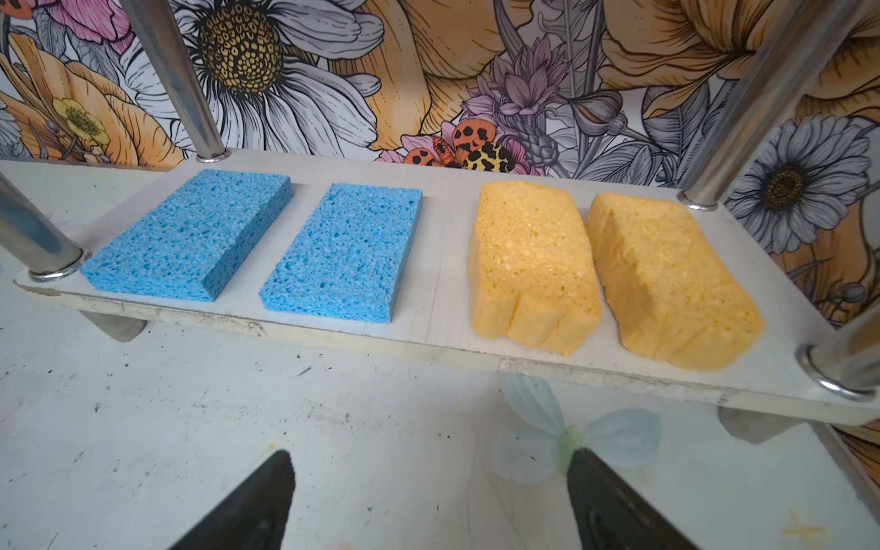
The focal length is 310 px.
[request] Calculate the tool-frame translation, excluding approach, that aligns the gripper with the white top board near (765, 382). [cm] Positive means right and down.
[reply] 17.0, 2.1
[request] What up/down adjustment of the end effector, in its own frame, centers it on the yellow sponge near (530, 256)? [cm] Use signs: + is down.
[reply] -2.8
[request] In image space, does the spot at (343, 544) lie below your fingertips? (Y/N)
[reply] Y
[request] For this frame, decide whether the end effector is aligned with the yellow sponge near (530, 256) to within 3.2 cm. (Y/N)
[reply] N
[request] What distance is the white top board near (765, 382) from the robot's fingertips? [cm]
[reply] 18.1
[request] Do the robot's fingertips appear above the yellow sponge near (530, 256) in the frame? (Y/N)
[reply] N
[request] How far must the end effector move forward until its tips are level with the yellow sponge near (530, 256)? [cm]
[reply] 9.3
